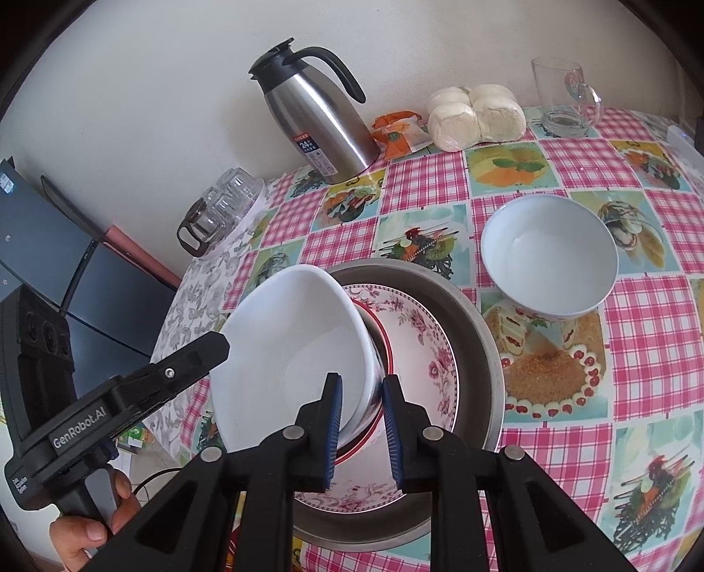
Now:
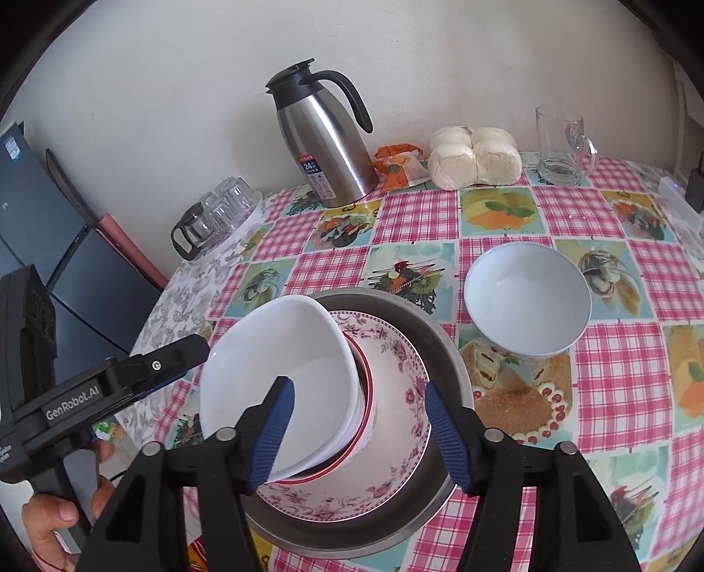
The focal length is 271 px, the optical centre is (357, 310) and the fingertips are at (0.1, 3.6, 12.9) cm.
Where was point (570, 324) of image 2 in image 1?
[597, 279]
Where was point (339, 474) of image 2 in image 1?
[362, 459]
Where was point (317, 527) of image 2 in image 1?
[344, 519]
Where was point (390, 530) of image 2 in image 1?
[420, 518]
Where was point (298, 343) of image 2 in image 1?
[307, 317]
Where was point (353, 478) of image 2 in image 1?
[377, 463]
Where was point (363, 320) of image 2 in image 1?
[376, 292]
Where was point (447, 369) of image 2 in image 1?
[470, 337]
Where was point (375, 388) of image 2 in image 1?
[395, 363]
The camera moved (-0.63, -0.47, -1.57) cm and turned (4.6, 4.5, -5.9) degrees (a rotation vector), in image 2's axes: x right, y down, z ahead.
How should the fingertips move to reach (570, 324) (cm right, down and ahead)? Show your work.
Match in image 1: (597, 279)
Lens distortion: too large to triangulate
Depth by eye ≈ 16.9 cm
Right of the camera ≈ 17.2 cm
Down from the camera ≈ 1.1 cm
From the fingertips = (right, down, depth) − fingertips = (17.2, 1.1, 16.9) − (0.1, 3.6, 12.9) = (17.1, -2.5, 4.0) cm
Would the fingertips close on that exact spot? no
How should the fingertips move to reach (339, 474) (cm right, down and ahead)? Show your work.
Match in image 1: (362, 459)
Lens distortion: too large to triangulate
Depth by eye ≈ 18.6 cm
Right of the camera ≈ -1.4 cm
Down from the camera ≈ 13.0 cm
From the fingertips = (right, down, depth) − fingertips = (-1.4, 13.0, 18.6) − (0.1, 3.6, 12.9) = (-1.5, 9.4, 5.7) cm
Would the fingertips close on that exact spot? no
